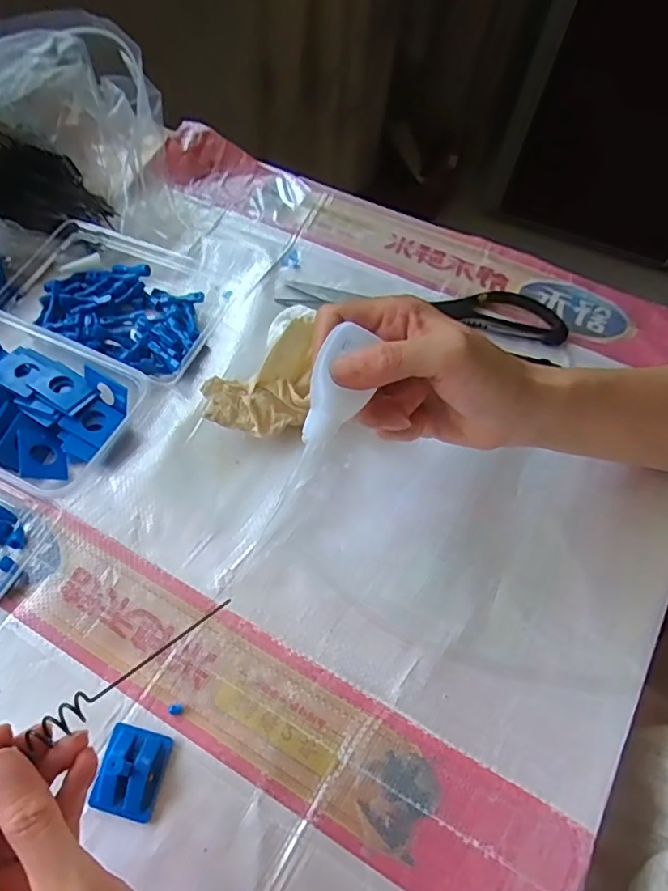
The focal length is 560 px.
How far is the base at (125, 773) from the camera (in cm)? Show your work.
Endpoints: (144, 728), (117, 816)
Physical span ≈ 5.0 cm
Apparent span = √((144 − 117)² + (816 − 728)²) = 92 px
Depth = focal length × physical span ÷ apparent span = 560 × 5.0 ÷ 92 = 30.4 cm
